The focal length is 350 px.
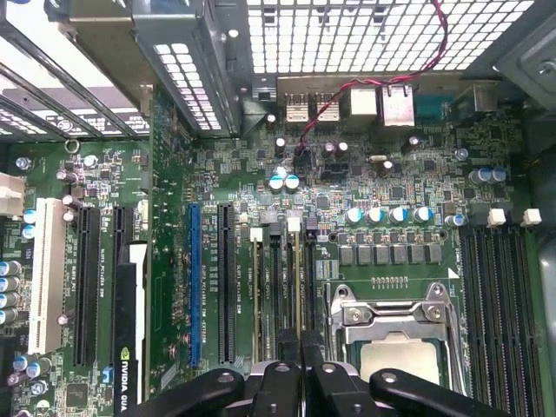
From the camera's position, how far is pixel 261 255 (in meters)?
0.202

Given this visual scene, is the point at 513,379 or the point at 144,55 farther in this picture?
the point at 513,379

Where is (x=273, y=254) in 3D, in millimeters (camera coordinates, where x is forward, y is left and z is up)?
(202, 2, -24)

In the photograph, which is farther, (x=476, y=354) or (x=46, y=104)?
(x=476, y=354)

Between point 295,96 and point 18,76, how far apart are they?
13.1 cm

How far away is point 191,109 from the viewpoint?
0.561ft

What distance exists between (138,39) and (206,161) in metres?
0.101

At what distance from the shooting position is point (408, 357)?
191 millimetres

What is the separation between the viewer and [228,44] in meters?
0.151

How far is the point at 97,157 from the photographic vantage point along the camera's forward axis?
0.212 meters

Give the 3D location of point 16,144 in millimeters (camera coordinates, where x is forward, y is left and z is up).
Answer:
(212, 162, 43)

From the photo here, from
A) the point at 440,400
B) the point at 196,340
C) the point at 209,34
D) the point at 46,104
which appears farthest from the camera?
the point at 196,340

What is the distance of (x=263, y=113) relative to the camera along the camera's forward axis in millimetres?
210

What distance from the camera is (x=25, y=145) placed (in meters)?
0.212

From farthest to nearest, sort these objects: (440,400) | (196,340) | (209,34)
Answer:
(196,340) > (209,34) > (440,400)

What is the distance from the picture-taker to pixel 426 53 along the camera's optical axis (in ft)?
0.536

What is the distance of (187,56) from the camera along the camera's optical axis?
0.412 ft

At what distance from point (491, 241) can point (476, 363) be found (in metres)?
0.071

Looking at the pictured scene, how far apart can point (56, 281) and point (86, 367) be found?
5.2 centimetres

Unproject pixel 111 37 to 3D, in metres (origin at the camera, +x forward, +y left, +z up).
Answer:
(0.114, 0.055, 0.059)

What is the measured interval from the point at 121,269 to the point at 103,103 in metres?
0.085

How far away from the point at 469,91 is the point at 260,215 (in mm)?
140

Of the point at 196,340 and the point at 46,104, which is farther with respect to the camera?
the point at 196,340
